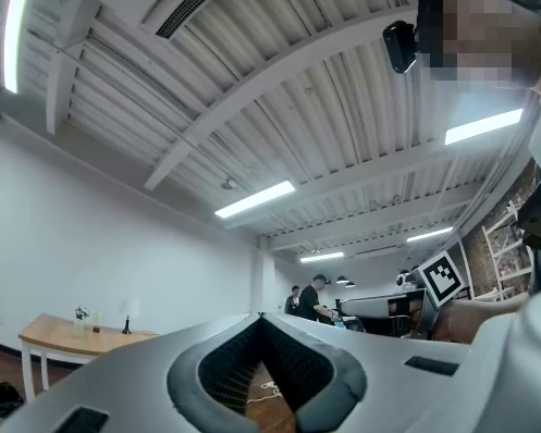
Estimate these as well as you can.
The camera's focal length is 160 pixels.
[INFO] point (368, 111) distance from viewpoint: 1.3 m
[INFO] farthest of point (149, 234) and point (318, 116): Point (149, 234)
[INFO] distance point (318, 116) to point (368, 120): 0.5 m
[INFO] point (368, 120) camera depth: 1.3 m
